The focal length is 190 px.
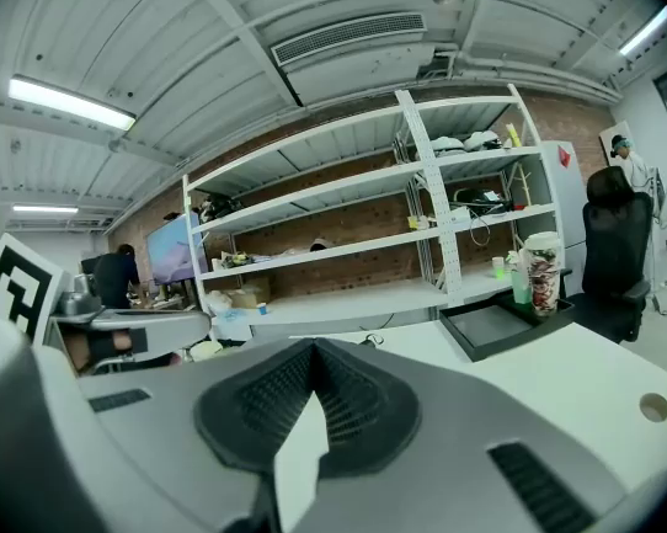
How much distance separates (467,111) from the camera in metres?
0.97

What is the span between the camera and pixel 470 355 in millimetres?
327

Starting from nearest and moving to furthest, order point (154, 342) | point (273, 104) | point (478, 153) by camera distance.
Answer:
point (154, 342) < point (478, 153) < point (273, 104)

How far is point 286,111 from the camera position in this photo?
1.57 m

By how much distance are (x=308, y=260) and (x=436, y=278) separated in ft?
3.71

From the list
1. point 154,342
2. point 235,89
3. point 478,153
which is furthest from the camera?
point 235,89

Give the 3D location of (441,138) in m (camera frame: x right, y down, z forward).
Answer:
(0.750, -0.847, 1.007)

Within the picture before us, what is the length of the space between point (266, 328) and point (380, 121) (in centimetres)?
226.5

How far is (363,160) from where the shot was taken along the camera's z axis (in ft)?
5.37

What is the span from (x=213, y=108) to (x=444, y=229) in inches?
102.52

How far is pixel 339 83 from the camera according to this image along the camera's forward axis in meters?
1.27

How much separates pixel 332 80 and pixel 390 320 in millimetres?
2304

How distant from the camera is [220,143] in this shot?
5.693 feet

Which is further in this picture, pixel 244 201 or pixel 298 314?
pixel 244 201

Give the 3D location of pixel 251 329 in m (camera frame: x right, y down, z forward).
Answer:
(-0.960, 0.762, 2.048)

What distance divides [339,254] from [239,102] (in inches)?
82.60

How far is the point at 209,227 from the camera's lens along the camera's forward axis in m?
1.32

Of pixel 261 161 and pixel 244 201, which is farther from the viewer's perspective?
pixel 244 201

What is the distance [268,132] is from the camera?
1.77 meters

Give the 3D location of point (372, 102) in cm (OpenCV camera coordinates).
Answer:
(44.6, -171.6, 153.7)

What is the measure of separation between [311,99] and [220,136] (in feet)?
4.76

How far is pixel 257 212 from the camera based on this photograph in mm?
1253
